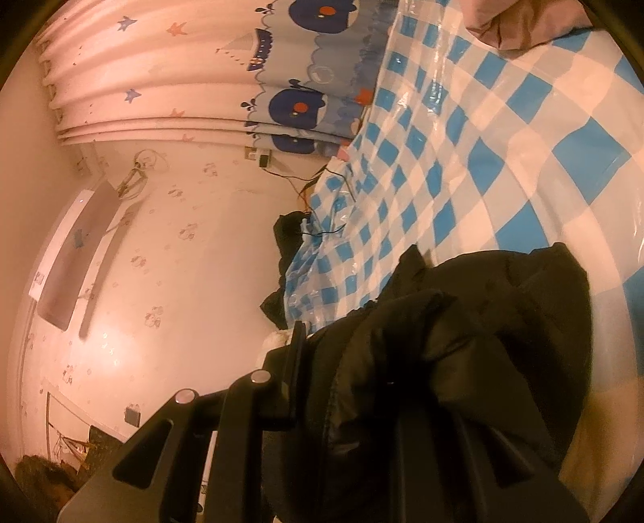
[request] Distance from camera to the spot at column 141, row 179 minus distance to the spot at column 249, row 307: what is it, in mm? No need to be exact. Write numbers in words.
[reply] Two hundred twenty-five millimetres
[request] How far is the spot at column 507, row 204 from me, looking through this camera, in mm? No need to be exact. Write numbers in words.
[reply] One hundred eighty-nine millimetres
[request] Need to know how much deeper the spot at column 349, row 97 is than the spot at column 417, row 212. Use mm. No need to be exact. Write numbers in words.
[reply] Three hundred thirty-six millimetres
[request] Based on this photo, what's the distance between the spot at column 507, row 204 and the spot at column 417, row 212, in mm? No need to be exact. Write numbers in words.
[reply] Two hundred sixty millimetres
